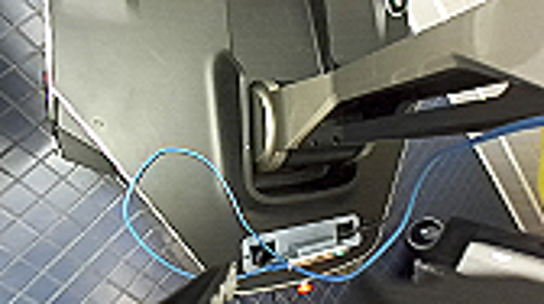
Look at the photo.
[INFO] the surface at (111, 150) camera distance (inches): 14
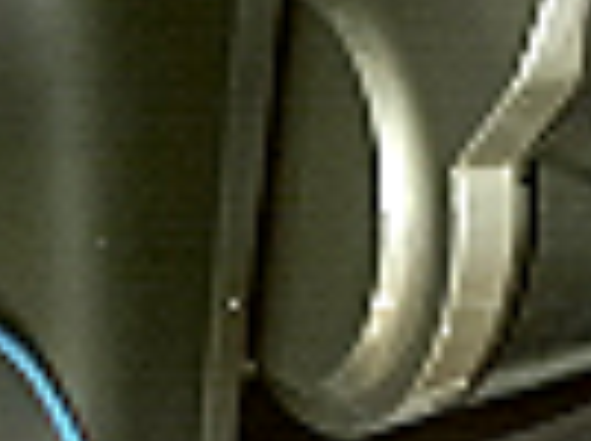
[INFO] the surface at (39, 436) camera distance (inches): 9
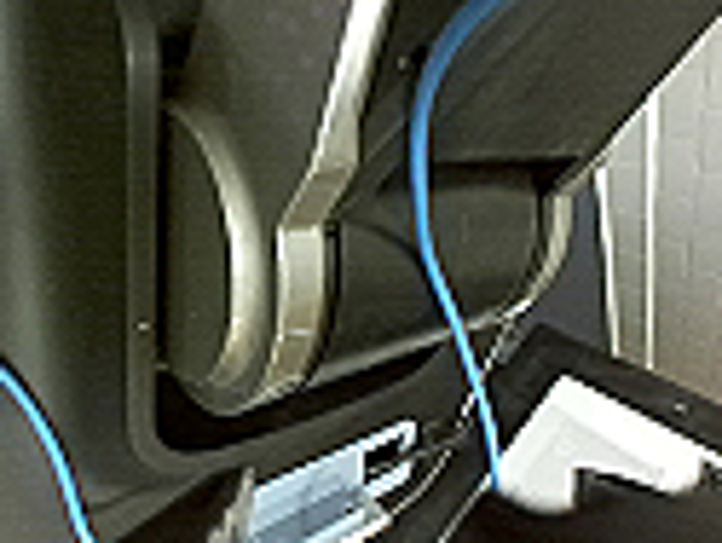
[INFO] the surface at (343, 199) camera distance (inches): 6
